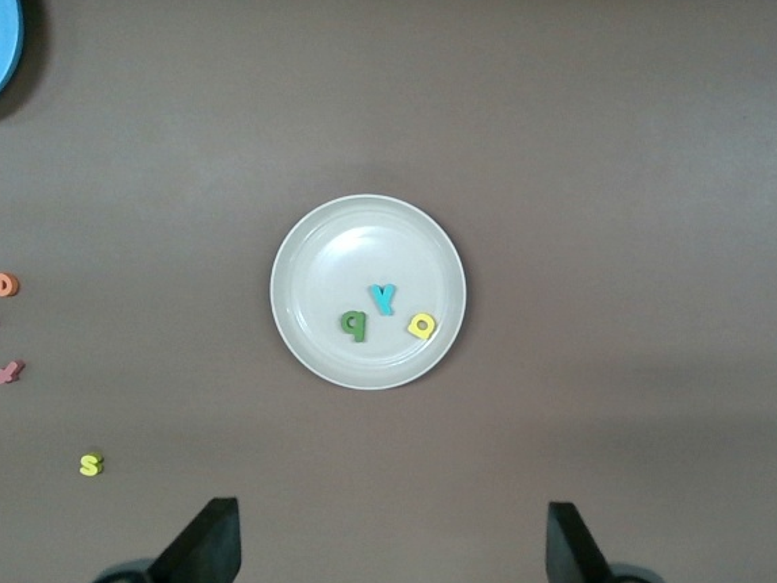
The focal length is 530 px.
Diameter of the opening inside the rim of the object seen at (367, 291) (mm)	188
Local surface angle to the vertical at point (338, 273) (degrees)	88
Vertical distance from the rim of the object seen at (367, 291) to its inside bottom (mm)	17
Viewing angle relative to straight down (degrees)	8
